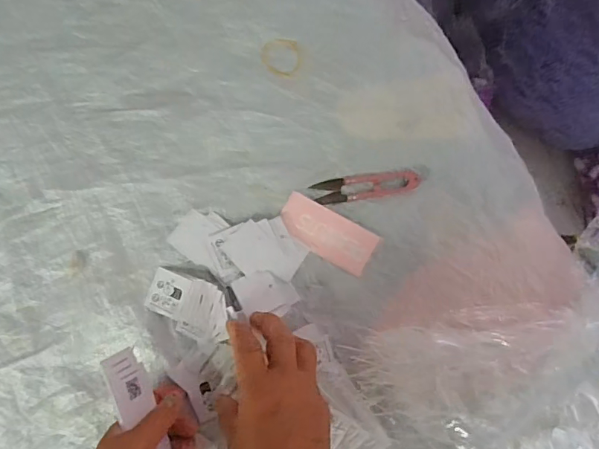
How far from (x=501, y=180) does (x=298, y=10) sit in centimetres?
25.7

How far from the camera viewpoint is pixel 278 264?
17.42 inches

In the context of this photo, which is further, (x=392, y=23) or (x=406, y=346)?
(x=392, y=23)

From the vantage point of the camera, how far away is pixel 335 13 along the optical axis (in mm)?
452

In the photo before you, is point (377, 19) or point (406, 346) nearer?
point (406, 346)

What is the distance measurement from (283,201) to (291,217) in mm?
17

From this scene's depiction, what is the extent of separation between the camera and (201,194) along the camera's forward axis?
44.3cm

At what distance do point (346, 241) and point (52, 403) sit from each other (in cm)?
32.0

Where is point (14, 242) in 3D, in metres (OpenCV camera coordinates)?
(-0.273, 0.017, 0.436)

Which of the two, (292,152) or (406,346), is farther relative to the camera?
(292,152)

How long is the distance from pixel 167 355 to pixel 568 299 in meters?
0.375

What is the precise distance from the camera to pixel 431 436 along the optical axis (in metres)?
0.424

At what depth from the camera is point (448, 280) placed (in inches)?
16.77

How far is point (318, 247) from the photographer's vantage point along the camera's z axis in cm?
44.4

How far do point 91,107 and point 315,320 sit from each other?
298 mm

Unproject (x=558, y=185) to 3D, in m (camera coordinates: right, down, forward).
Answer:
(0.565, -0.085, 1.020)

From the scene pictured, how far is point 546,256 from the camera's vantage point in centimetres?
44.0

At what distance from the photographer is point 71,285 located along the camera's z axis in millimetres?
441

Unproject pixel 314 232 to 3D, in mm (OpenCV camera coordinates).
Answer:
(14, 7, 444)

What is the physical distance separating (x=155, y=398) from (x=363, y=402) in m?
0.193

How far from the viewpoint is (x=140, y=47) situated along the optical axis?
17.41 inches
